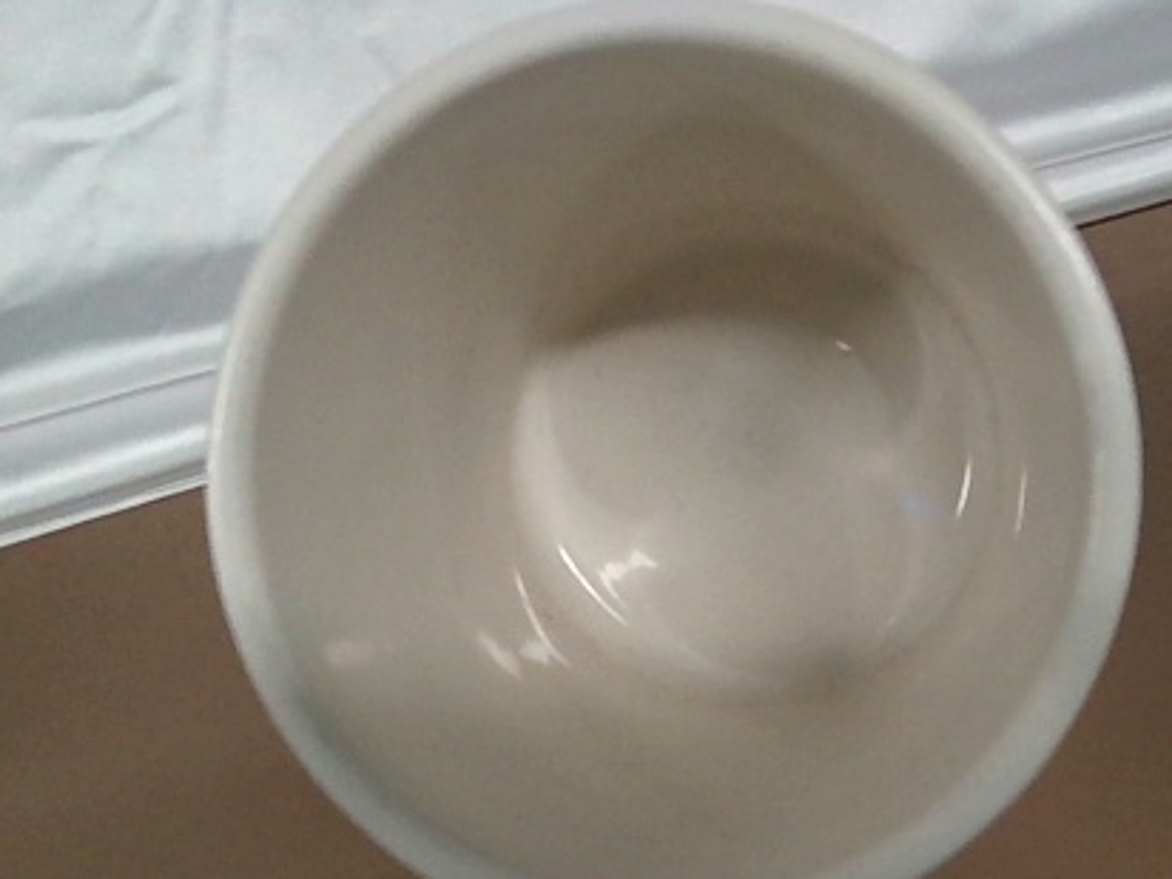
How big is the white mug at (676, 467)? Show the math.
Actual span ≈ 9.4 cm
Endpoints: (340, 804), (1002, 142)
Span in the image = √((1002 - 340)² + (804 - 142)²) = 936 px
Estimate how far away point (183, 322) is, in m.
0.329
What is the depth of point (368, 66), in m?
0.328
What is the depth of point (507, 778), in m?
0.129
